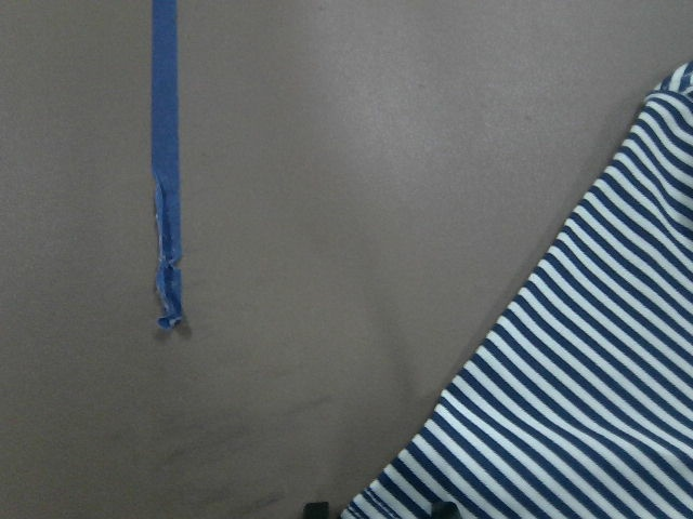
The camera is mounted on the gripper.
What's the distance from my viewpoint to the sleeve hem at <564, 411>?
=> 162 millimeters
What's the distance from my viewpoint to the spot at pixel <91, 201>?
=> 178 millimeters
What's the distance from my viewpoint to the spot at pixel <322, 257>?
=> 176 millimeters
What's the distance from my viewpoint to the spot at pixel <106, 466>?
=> 155 millimeters
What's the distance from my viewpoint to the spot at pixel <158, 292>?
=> 170 millimeters
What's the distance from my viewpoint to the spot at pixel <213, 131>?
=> 187 millimeters
